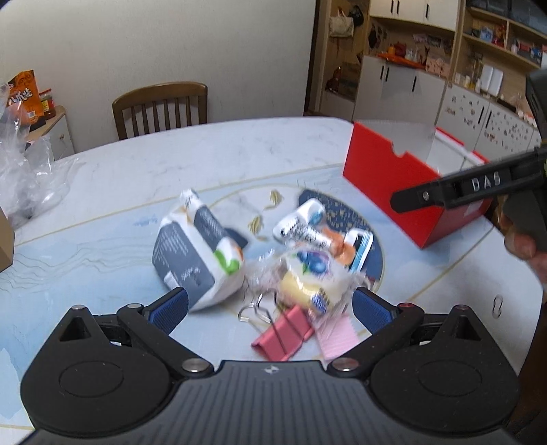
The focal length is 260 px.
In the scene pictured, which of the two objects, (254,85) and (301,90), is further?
(301,90)

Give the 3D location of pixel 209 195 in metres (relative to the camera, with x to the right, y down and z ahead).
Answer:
(-0.095, -0.050, 0.383)

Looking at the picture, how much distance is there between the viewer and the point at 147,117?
1.044m

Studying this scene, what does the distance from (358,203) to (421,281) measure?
0.544 ft

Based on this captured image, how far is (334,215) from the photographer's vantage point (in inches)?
14.53

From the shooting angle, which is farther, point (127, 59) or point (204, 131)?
point (127, 59)

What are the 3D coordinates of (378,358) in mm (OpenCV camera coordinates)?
(31, 37, 62)

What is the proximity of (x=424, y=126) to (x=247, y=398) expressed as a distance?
602 mm

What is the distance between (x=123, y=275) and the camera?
25.9 cm

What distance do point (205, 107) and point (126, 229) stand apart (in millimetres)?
972

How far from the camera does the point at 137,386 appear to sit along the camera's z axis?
4.6 centimetres

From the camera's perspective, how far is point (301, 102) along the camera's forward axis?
1382 millimetres

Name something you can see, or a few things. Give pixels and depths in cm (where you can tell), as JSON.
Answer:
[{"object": "pink binder clip", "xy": [280, 337], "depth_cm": 20.3}, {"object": "grey-white soft pack", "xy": [195, 253], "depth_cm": 23.9}, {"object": "cable packet", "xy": [318, 229]}, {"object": "clear-wrapped yellow snack", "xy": [311, 277]}, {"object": "patterned table", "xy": [103, 246], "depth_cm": 28.6}]

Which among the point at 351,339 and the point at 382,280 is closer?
the point at 351,339

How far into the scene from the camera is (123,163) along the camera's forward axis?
17.88 inches

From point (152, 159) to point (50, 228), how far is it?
0.248 m

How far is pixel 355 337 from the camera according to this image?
0.730 ft

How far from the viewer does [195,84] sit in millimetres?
1005
